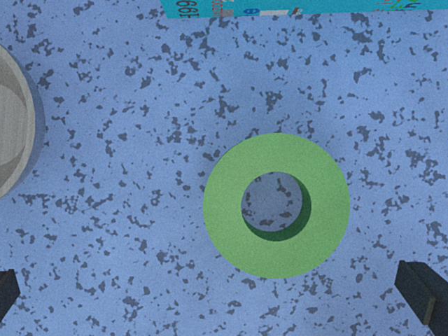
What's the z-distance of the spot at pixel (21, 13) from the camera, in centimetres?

Approx. 17.3 centimetres.

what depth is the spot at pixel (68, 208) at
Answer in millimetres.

Approx. 179 millimetres.

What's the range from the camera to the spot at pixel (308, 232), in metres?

Approx. 0.161 metres.

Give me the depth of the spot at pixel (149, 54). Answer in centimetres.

Approx. 17.4 centimetres.

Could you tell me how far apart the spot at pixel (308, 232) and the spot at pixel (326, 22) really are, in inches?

Approx. 4.0 inches.

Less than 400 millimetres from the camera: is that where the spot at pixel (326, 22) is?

Yes.

